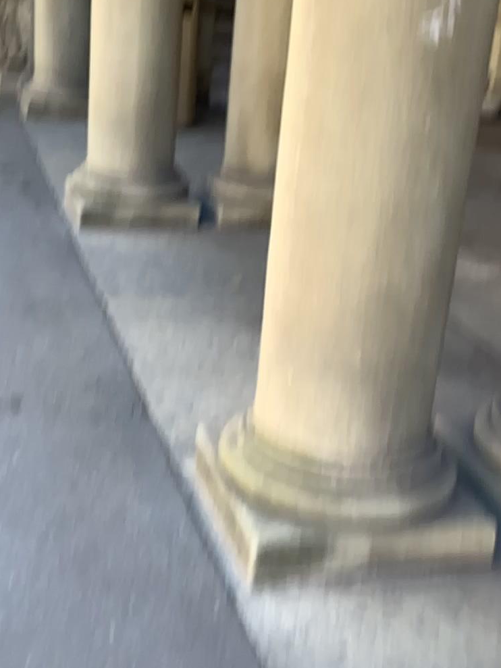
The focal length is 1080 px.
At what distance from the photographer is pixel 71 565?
7.95 ft

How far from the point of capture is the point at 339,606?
2340mm

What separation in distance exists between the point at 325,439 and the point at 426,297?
0.38m

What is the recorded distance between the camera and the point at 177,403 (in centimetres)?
328

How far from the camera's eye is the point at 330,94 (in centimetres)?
217

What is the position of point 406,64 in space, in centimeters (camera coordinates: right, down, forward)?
(30, -52, 212)

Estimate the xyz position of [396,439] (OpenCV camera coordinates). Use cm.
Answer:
(33, 24, 244)

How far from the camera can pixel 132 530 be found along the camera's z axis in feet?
8.45

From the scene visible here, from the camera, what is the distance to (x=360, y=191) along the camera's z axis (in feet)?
7.22

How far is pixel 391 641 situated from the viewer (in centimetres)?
223

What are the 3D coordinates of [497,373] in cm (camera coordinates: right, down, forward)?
(82, 13, 364)

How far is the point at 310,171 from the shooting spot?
2242 mm

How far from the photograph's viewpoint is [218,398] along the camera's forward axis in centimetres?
332
